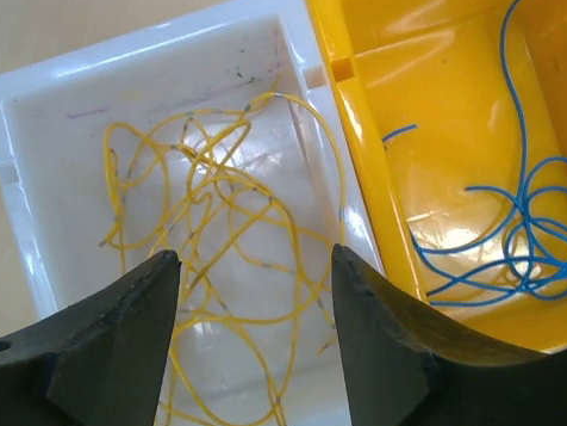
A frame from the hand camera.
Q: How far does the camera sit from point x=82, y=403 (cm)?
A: 7.6 centimeters
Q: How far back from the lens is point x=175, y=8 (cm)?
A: 23.6 centimeters
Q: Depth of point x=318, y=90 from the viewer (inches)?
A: 6.2 inches
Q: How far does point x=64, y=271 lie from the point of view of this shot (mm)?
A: 179 millimeters
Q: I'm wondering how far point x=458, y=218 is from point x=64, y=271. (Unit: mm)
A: 181 millimeters
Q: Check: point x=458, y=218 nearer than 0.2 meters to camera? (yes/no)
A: no
